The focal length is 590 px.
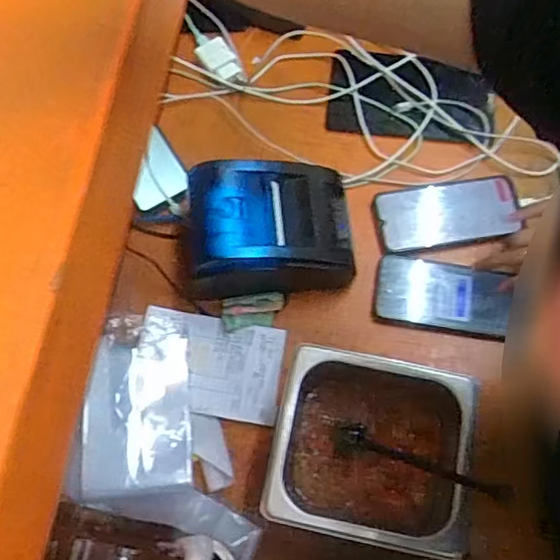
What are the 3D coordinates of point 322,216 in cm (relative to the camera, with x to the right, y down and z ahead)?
(4.8, -7.1, 66.4)

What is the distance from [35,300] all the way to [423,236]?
0.522 m

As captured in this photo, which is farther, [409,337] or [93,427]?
[409,337]

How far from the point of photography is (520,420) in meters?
0.648

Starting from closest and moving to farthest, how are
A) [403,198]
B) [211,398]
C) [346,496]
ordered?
[346,496], [211,398], [403,198]

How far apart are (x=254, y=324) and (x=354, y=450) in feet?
0.568

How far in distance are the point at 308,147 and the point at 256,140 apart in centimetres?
6.7

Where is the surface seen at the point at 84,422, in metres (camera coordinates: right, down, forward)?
(-0.189, 0.137, 0.574)

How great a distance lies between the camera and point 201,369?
0.640 meters

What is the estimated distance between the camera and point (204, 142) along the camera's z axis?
795mm

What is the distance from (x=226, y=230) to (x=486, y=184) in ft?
1.119

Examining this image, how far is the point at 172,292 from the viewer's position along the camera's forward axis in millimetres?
667

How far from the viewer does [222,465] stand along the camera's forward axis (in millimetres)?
613

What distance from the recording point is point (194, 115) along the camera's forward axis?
782 millimetres

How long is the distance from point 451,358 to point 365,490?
18.7 centimetres

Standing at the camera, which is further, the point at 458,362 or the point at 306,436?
the point at 458,362

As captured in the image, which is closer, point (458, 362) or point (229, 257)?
point (229, 257)

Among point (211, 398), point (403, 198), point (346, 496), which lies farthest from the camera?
point (403, 198)

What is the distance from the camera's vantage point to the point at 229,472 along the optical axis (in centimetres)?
61.4

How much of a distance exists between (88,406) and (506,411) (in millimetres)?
443

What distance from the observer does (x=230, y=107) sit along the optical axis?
30.17 inches

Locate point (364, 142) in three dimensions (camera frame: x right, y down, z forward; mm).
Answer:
(109, -178, 766)

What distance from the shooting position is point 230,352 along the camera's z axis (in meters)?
0.653
